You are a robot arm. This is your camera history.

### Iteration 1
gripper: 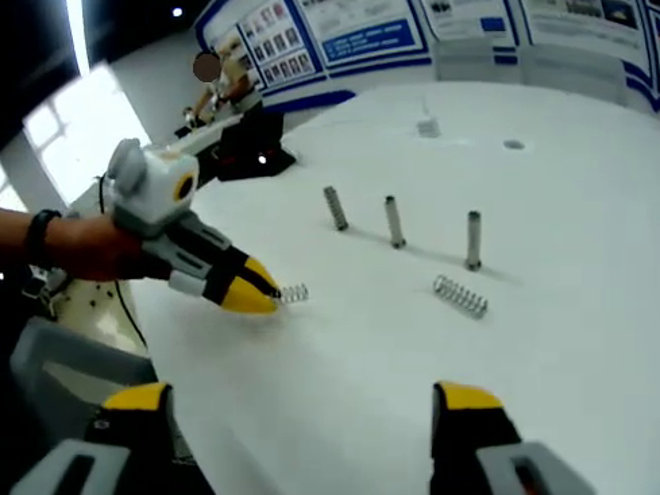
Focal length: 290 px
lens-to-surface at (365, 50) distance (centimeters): 210.2
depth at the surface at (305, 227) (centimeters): 38.5
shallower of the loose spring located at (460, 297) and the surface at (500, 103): loose spring located at (460, 297)

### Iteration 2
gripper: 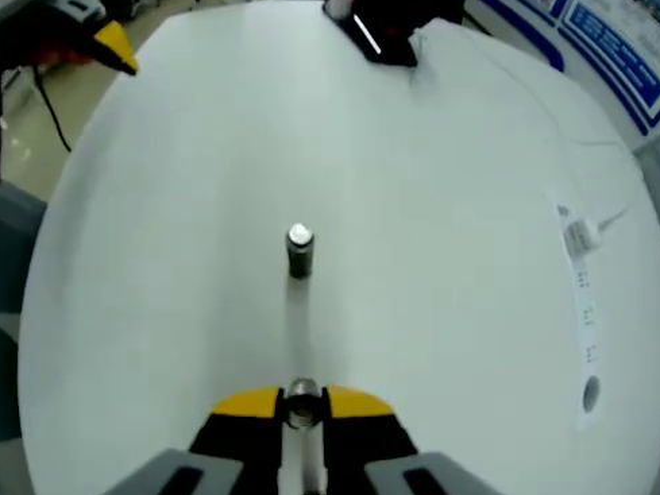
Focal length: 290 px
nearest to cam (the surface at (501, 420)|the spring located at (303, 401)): spring located at (303, 401)
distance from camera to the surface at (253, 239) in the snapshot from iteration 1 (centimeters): 40.7

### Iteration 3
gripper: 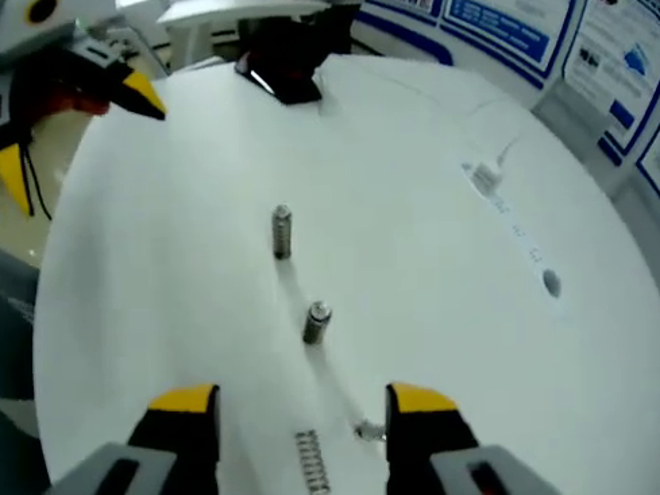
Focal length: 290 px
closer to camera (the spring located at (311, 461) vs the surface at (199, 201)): spring located at (311, 461)
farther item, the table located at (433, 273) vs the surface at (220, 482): table located at (433, 273)
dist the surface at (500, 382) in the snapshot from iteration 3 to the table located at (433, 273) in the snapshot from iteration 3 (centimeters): 12.9

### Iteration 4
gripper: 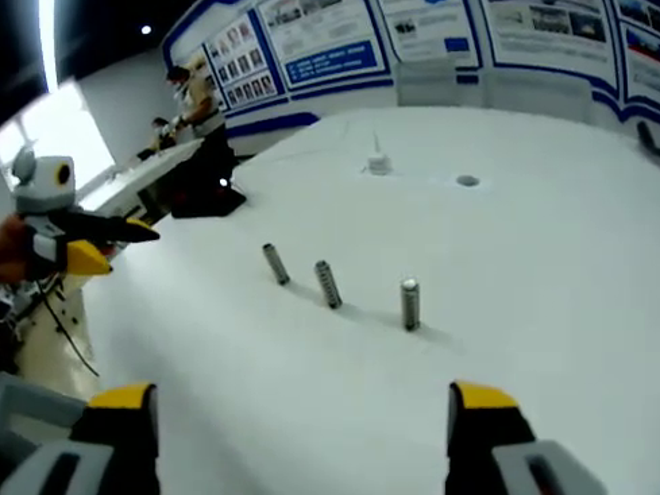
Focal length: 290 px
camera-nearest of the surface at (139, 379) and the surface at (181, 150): surface at (139, 379)
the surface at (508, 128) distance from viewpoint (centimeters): 59.6
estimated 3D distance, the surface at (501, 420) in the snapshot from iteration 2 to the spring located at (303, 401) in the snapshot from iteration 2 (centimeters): 17.9
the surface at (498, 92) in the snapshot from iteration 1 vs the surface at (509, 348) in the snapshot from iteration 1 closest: surface at (509, 348) in the snapshot from iteration 1
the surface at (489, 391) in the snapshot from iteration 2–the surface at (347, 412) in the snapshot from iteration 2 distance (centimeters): 16.4
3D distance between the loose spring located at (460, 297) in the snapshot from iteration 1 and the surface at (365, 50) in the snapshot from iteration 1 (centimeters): 262.9
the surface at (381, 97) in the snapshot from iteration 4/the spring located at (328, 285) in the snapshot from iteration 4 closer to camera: spring located at (328, 285) in the snapshot from iteration 4
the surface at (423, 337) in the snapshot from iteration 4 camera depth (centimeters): 23.8
